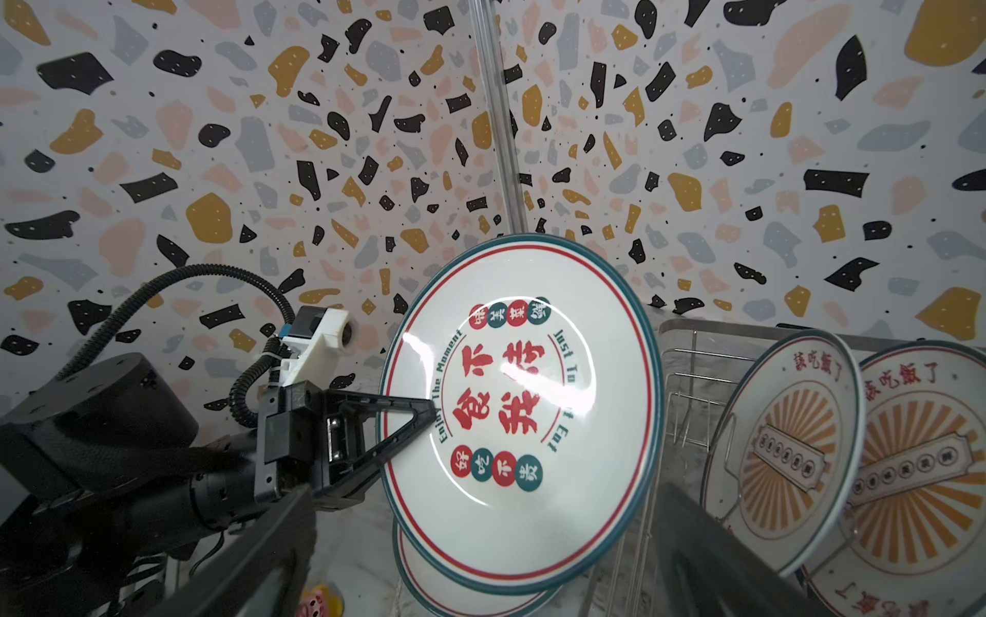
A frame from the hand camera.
**Question:** Suppose the picture is shown in a mirror. Does the frontmost plate at column 789, row 431 then appear on the right?
**Answer:** no

**Question:** If the frontmost plate at column 789, row 431 were pushed sideways toward the image's nearest edge, would it go left or right?
**Answer:** right

